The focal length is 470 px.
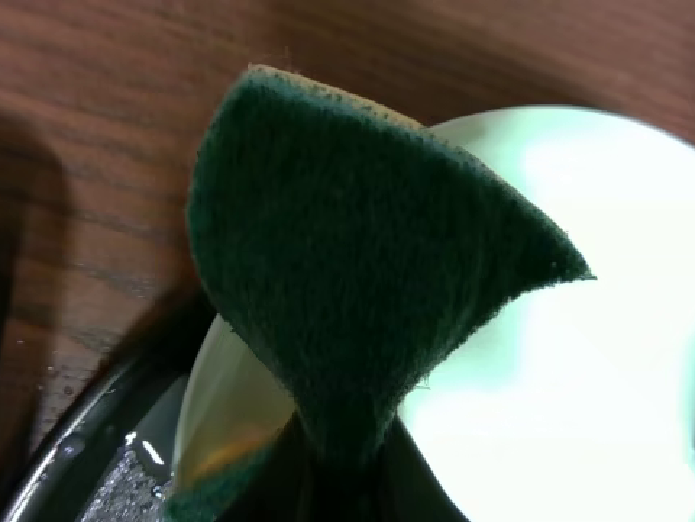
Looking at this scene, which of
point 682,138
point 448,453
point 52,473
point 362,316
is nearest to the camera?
point 362,316

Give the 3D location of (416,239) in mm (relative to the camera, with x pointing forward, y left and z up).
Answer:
(76, -11, 3)

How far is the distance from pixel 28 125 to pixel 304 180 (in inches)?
3.93

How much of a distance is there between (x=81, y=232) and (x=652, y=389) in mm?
187

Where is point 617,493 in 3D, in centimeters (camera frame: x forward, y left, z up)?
(15.6, -9.0, -7.8)

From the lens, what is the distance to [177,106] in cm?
13.8

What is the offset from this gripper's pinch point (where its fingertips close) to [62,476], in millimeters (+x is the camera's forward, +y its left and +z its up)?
(25, 72, -22)

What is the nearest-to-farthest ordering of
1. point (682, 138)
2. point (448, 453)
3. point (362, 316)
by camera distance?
point (362, 316), point (448, 453), point (682, 138)

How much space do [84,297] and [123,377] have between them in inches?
1.03

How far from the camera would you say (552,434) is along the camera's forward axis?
0.510 ft

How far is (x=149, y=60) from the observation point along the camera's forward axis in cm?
13.6

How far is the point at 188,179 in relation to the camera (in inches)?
5.45

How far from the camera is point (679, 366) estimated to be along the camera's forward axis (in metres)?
0.156

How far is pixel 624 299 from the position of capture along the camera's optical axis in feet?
0.511

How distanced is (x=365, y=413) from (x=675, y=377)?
0.443 ft

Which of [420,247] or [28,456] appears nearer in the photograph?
[420,247]

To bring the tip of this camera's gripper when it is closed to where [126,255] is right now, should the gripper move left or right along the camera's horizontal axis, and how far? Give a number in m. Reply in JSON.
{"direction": "left", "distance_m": 0.062}

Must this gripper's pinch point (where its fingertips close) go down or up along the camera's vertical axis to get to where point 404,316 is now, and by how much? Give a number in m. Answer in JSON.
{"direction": "up", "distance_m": 0.025}

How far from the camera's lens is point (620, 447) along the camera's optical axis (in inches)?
6.20

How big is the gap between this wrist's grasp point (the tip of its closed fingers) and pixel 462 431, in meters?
0.071

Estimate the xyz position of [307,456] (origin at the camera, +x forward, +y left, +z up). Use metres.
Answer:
(0.076, 0.006, -0.031)

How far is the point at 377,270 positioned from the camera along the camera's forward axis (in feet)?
0.247

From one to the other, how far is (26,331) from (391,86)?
131 mm

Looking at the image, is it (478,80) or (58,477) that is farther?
(478,80)

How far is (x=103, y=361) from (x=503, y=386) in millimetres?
122

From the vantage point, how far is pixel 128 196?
0.441 ft

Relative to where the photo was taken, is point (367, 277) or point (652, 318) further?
point (652, 318)
